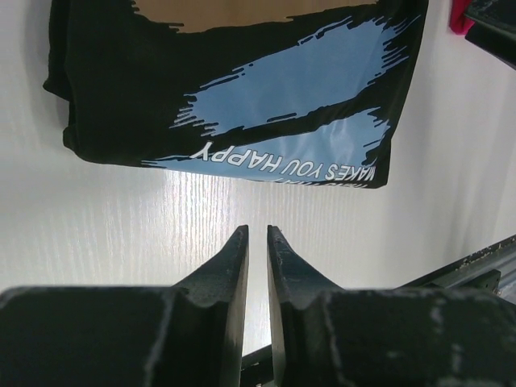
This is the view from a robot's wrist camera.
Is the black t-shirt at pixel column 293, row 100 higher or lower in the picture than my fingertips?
Higher
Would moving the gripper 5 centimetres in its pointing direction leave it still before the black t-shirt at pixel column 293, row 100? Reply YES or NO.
YES
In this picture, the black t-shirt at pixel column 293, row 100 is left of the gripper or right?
Right
